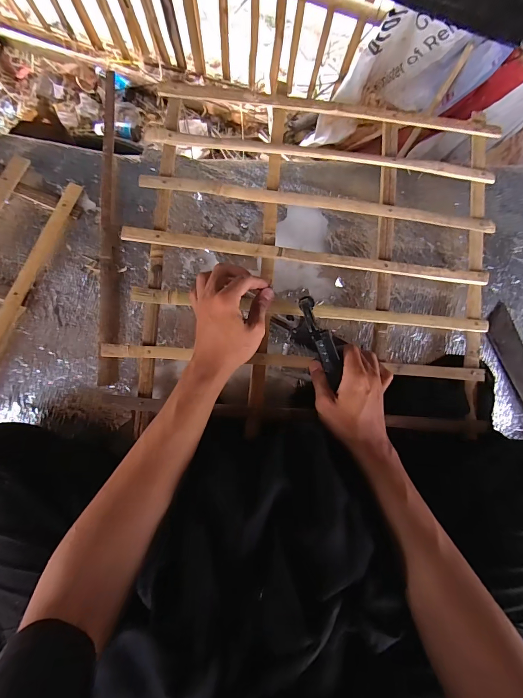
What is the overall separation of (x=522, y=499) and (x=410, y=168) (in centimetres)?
47.3

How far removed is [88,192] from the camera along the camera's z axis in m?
0.54

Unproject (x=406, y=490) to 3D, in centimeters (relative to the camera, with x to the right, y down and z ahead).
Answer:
(15.5, 15.2, 37.1)

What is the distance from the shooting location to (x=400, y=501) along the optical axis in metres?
0.37

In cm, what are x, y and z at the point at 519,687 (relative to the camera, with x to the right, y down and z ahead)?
(20.9, 27.4, 28.0)

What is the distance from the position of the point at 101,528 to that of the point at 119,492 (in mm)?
31

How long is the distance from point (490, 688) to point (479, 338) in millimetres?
401

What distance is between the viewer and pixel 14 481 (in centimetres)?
36.6

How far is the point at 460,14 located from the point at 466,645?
1.01 meters

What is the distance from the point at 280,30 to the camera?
1.08m

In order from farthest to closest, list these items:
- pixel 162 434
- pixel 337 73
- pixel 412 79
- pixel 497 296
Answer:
pixel 337 73, pixel 412 79, pixel 497 296, pixel 162 434

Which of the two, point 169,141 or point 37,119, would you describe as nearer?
point 169,141

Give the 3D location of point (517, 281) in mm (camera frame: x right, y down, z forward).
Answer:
(409, -108, 553)

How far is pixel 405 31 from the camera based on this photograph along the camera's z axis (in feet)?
2.56

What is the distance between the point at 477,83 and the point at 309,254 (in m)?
0.69

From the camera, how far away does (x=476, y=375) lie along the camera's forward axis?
0.49 m

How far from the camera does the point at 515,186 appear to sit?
2.048 ft

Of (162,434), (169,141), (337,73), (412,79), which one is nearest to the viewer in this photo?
(162,434)

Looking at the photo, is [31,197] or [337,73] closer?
[31,197]

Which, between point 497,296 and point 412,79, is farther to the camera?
point 412,79

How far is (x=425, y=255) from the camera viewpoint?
1.772ft

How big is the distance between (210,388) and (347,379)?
0.16 meters

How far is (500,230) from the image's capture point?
0.58 m
